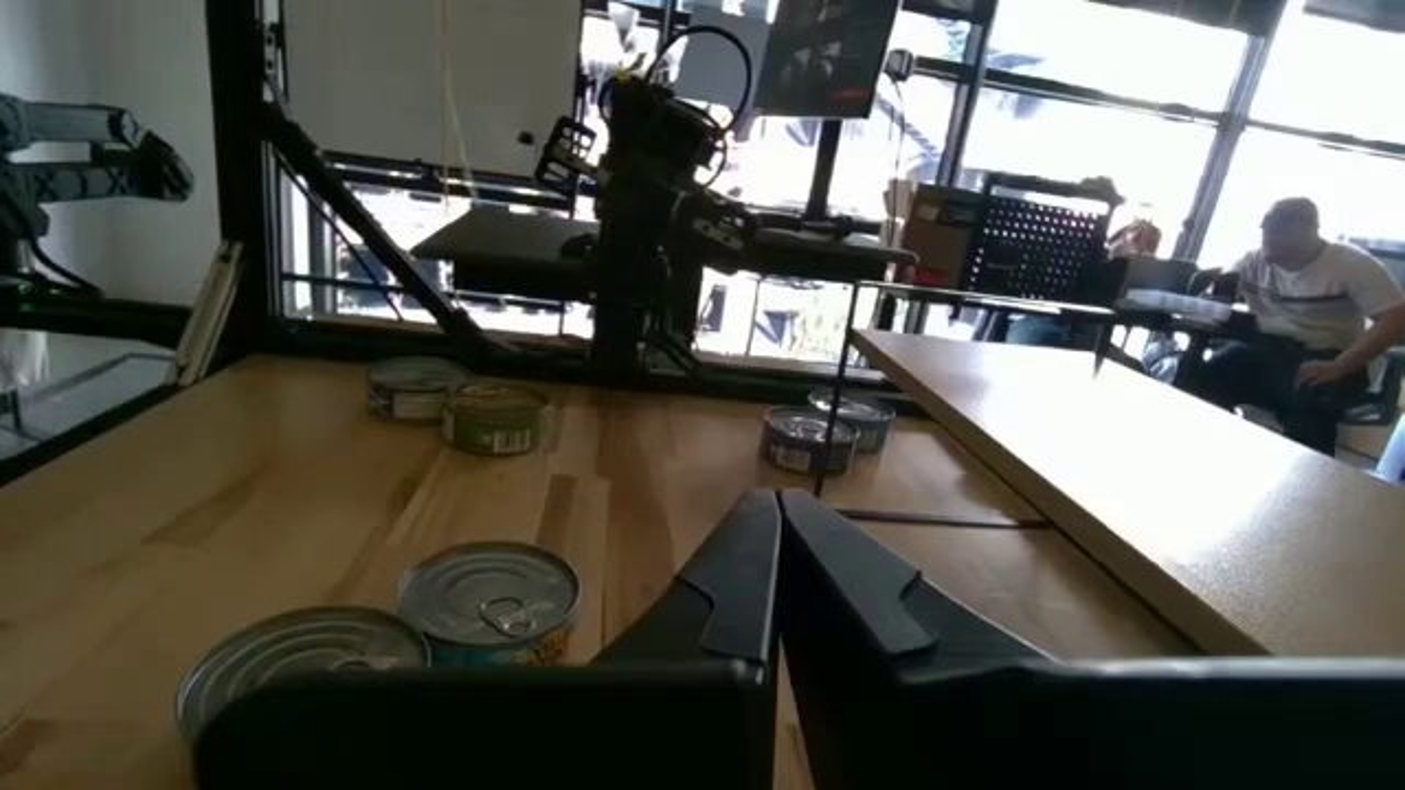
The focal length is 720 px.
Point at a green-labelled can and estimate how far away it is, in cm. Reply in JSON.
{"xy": [495, 413], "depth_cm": 55.3}
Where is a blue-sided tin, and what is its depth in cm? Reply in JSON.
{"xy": [490, 595], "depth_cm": 33.9}
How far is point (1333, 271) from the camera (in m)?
2.393
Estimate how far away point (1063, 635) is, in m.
0.435
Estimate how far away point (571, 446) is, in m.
0.598
